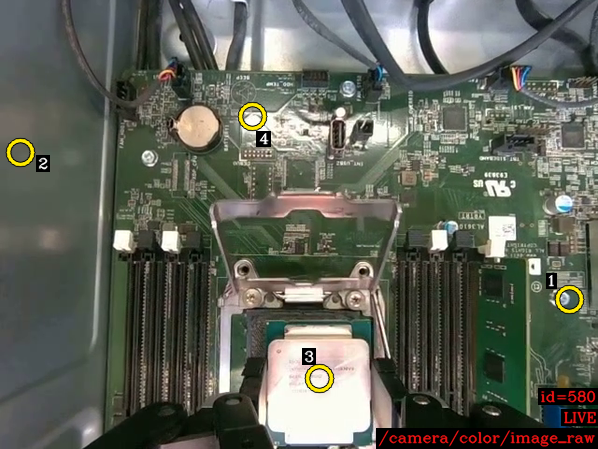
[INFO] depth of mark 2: 118 mm
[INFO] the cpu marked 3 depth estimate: 155 mm
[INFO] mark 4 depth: 178 mm
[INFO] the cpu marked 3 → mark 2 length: 137 mm
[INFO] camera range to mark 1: 172 mm
